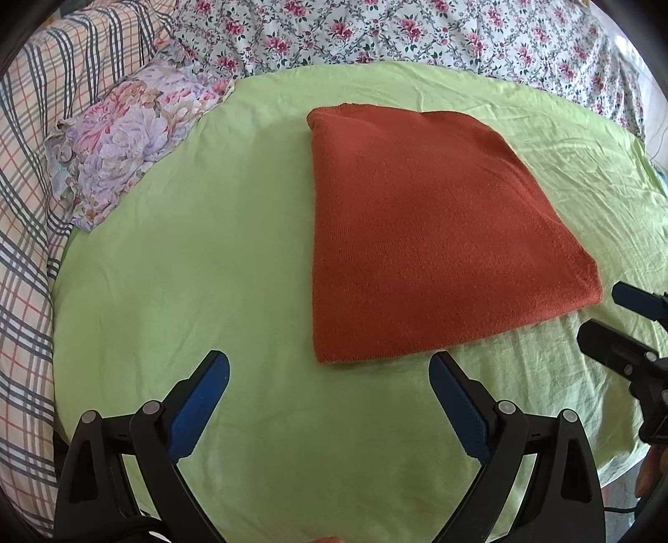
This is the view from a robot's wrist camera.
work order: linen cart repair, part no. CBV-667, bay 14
Camera distance of pixel <385, 313> in cm? Roughly is fine.
14 cm
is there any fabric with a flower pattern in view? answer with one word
yes
which of the green sheet seen at <188, 259> and pixel <313, 97> does the camera see from farther away
pixel <313, 97>
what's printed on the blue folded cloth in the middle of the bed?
the cloth is rust red, and it's plain
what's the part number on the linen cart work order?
the part number is CBV-667.
From the camera's point of view, how much farther is pixel <201, 451> than pixel <187, 449> in cm? Roughly is fine.
6 cm
Work out how far the green sheet seen at <188, 259> is from pixel <350, 500>. (in cm) Roughly is fine.
23 cm
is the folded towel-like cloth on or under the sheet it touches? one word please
on
